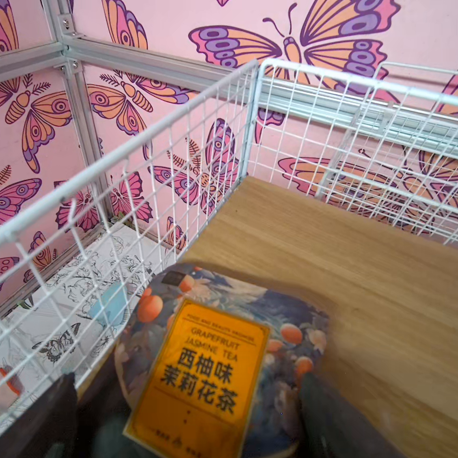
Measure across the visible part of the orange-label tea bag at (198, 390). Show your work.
Actual size ≈ 3.5 cm
Opposite edges: (149, 374), (251, 409)
Apparent size = √((251 - 149)² + (409 - 374)²) = 108 px
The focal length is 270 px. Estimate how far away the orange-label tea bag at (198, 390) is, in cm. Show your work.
Depth = focal length × actual size / apparent size = 270 × 3.5 / 108 = 8.8 cm
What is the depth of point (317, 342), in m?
0.11
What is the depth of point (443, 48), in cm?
28.3
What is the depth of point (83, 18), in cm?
49.3
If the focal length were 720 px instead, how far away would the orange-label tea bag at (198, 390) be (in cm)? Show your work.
Depth = focal length × actual size / apparent size = 720 × 3.5 / 108 = 23.3 cm
